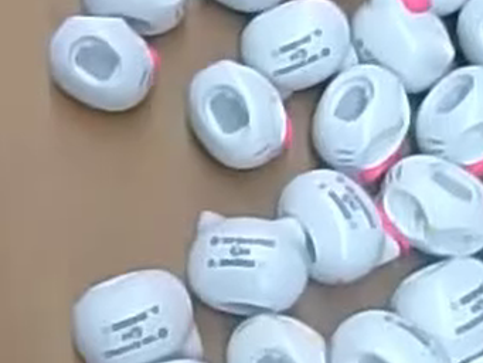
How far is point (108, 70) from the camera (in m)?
0.258
